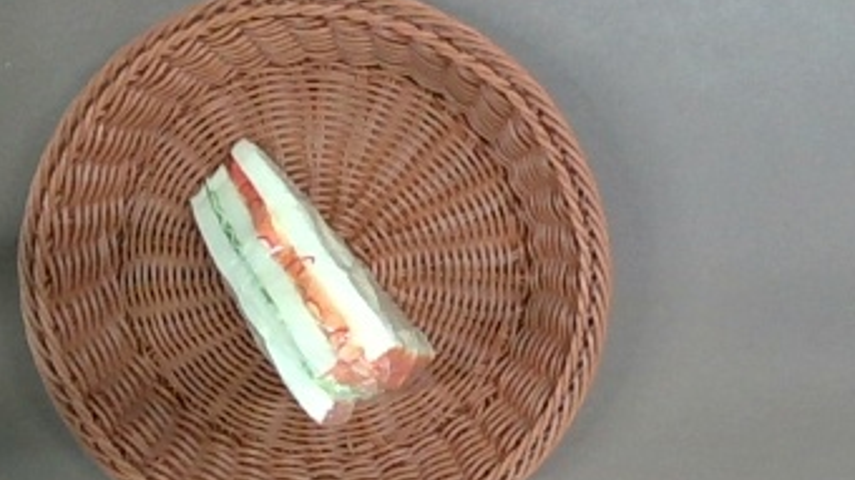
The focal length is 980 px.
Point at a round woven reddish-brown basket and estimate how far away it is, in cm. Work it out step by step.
Location: (126, 131)
Edges: (18, 272), (607, 272)
Size in pixels = 607 - 18 = 589 px
Physical size ≈ 29.1 cm
Depth = focal length × physical size / size in pixels = 980 × 29.1 / 589 = 48.4 cm
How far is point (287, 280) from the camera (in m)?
0.445
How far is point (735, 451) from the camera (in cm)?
55.7
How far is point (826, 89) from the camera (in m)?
0.527
